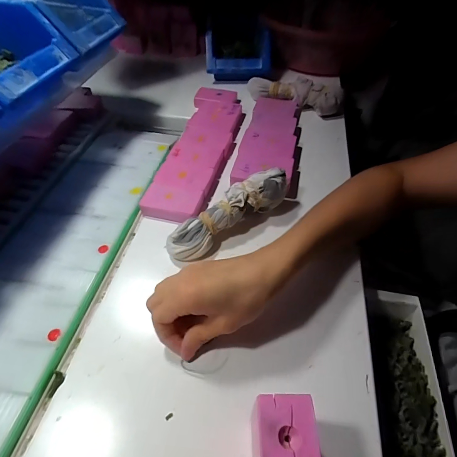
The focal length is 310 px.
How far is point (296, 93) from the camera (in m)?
0.512
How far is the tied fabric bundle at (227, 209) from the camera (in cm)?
34.7
